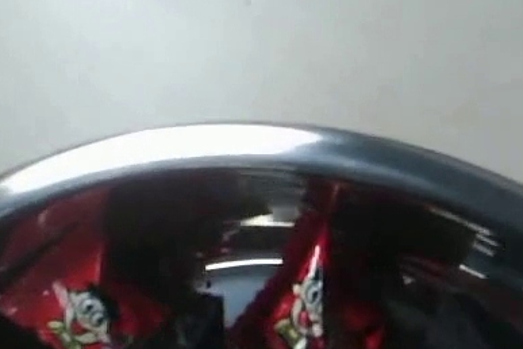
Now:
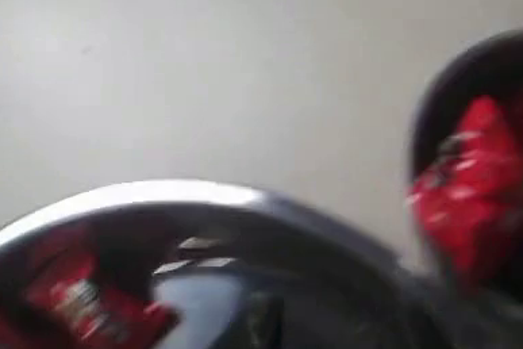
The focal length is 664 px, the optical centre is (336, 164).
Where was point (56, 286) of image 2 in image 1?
[50, 290]
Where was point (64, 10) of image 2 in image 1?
out of view
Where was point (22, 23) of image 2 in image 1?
out of view
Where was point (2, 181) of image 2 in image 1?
out of view
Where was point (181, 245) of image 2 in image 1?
[247, 230]
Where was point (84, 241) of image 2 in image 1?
[92, 222]
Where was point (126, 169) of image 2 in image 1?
[159, 108]
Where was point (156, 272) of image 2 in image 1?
[205, 269]
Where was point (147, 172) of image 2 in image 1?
[191, 112]
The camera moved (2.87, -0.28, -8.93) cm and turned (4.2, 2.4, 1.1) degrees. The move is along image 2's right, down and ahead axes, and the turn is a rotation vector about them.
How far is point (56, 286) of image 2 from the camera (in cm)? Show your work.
Match in image 1: (50, 290)
Lens distortion: small
With the camera's turn undone = (50, 290) rotated by (-4.2, -2.4, -1.1) degrees = (14, 350)
Disparity in y = 350 - 286 = 64 px
Pixels from centre = 350 - 164 = 186 px
Depth = (focal length * move down - pixels from centre * move ahead) / disparity = (664 * (-0.28) - 186 * (-8.93)) / 64 = (-185.92 - (-1660.98)) / 64 = 1475.06 / 64 = 23.0 cm
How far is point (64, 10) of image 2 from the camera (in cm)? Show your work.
Match in image 1: out of view, so can't triangulate
Depth: about 27.8 cm
